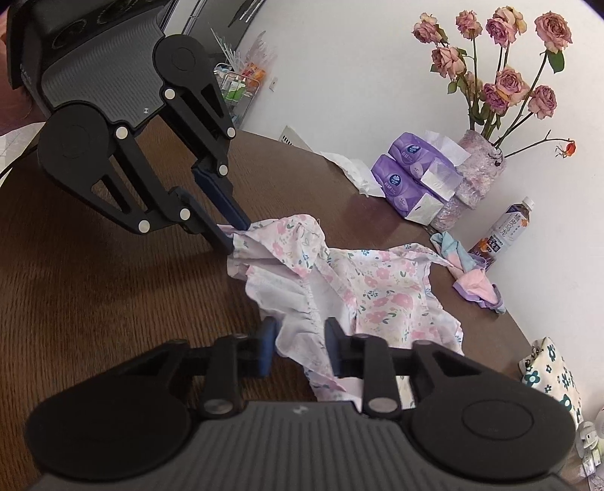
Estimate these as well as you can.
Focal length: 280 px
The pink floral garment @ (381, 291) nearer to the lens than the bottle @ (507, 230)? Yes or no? Yes.
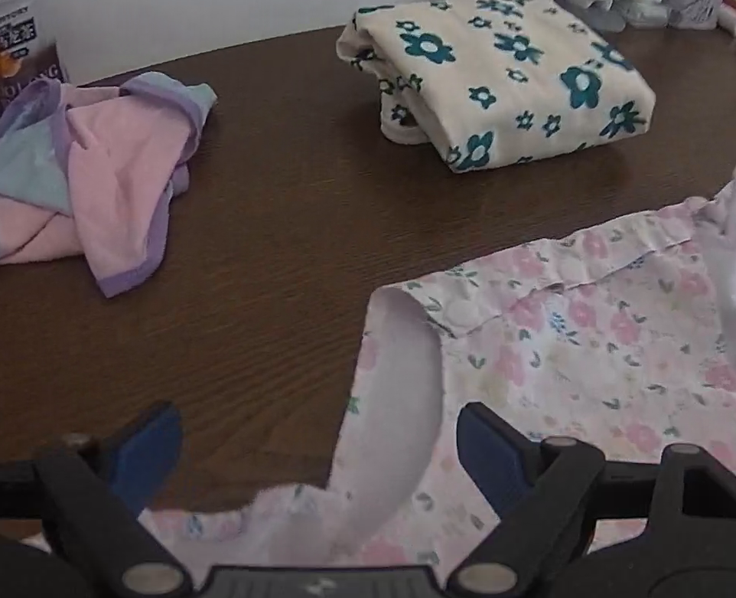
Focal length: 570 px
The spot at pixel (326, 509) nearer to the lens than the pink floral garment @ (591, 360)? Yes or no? Yes.
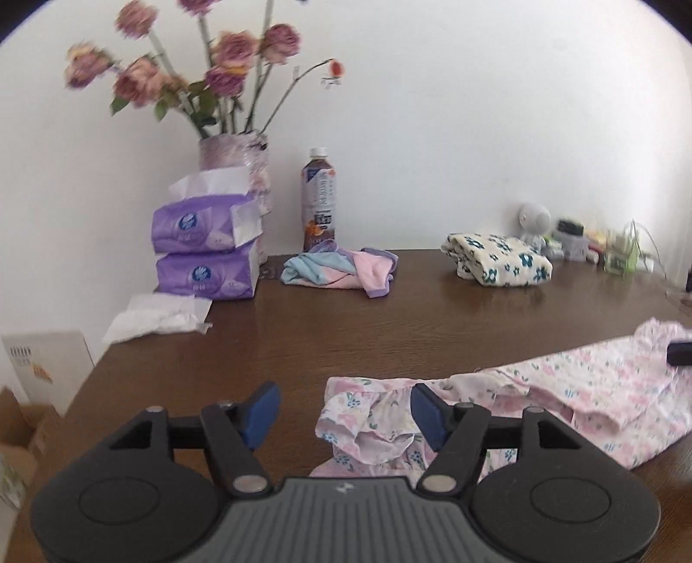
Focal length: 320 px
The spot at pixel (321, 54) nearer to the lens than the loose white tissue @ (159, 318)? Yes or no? No.
